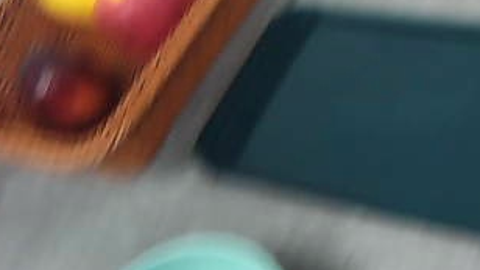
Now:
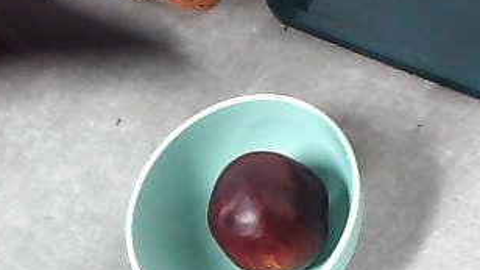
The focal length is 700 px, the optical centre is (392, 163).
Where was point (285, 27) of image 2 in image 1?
[216, 179]
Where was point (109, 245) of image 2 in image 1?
out of view
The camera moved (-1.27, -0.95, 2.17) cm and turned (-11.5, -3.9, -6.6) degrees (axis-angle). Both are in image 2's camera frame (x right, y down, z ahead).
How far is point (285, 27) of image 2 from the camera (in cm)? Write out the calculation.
In image 1: (216, 179)
Lens distortion: small
Without the rotation = (216, 179) rotated by (11.5, 3.9, 6.6) degrees = (271, 20)
Disparity in x = 271 - 285 = -14 px
Pixels from centre = 271 - 392 = -121 px
Depth = (focal length × move right - pixels from centre × move ahead) / disparity = (700 × (-1.27) - (-121) × 2.17) / (-14) = (-889 - (-262.57)) / (-14) = -626.43 / (-14) = 44.7 cm
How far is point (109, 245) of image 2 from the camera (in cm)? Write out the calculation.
In image 1: out of view, so can't triangulate
Depth by eye ≈ 41.5 cm
